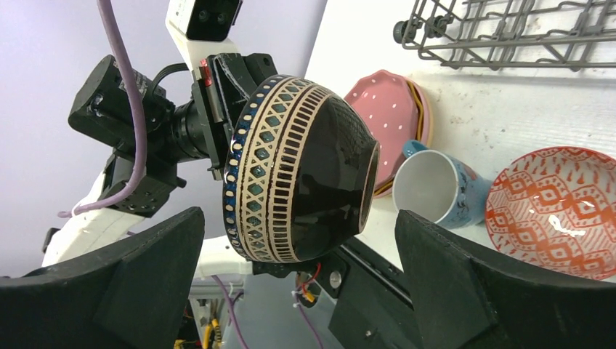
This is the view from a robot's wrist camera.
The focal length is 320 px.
Determine which is closer to the fingertips between the pink plate at pixel [379, 97] and the red patterned bowl at pixel [550, 207]. Answer: The red patterned bowl.
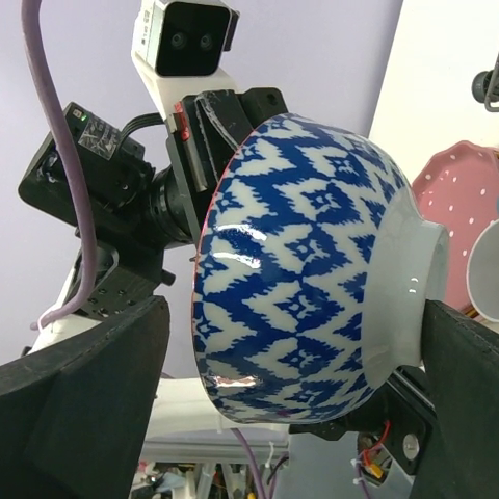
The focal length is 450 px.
Determine which is closer to the fingertips between the pink dotted plate at pixel [463, 179] and the blue-white bowl at pixel [322, 260]. Answer: The blue-white bowl.
